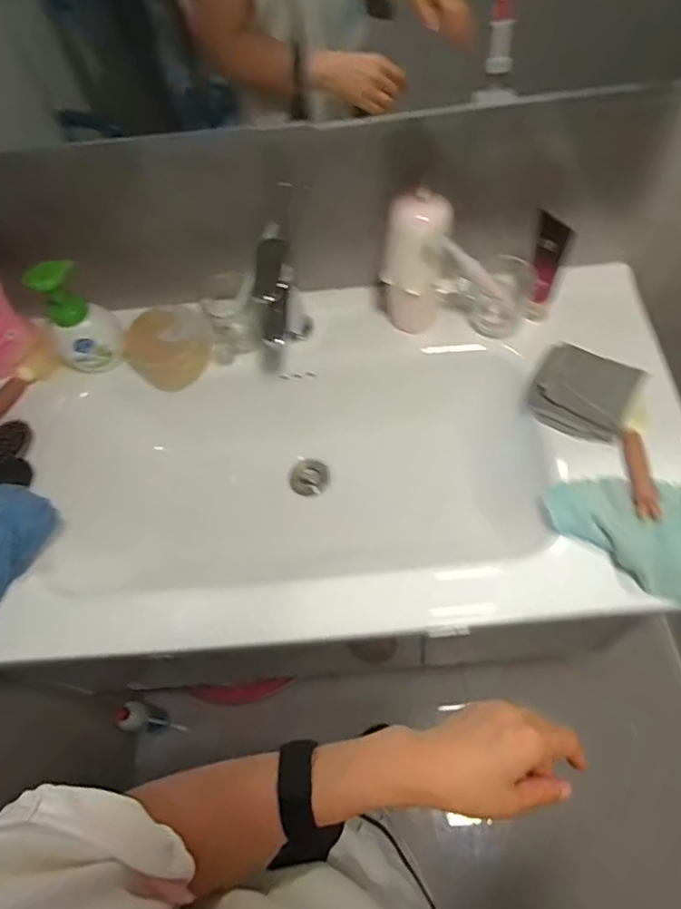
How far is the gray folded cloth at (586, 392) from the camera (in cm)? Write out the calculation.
Opposite edges: (532, 377), (631, 412)
Actual span ≈ 13.5 cm
Apparent span = √((631 - 532)² + (412 - 377)²) = 105 px
Focal length ≈ 570 px
Depth = focal length · actual span / apparent span = 570 · 13.5 / 105 = 73.3 cm
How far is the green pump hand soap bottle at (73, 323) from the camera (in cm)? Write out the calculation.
Opposite edges: (50, 260), (105, 371)
Actual span ≈ 15.9 cm
Apparent span = √((105 - 50)² + (371 - 260)²) = 124 px
Depth = focal length · actual span / apparent span = 570 · 15.9 / 124 = 73.1 cm
